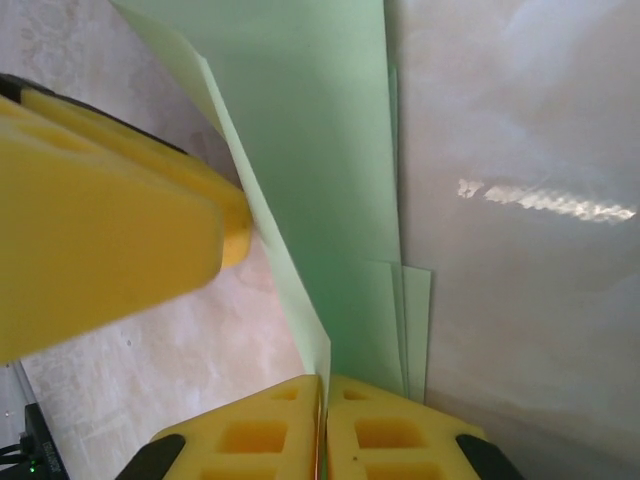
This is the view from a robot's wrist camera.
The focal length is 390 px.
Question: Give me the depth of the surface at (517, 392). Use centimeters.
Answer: Looks like 6.7 centimeters.

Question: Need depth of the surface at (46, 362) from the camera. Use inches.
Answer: 13.2 inches from the camera.

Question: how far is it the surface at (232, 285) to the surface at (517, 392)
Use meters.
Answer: 0.086 meters

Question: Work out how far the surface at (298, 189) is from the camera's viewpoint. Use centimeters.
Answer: I'd say 9.9 centimeters.

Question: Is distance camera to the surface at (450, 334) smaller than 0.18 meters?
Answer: yes

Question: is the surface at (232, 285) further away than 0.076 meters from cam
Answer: yes

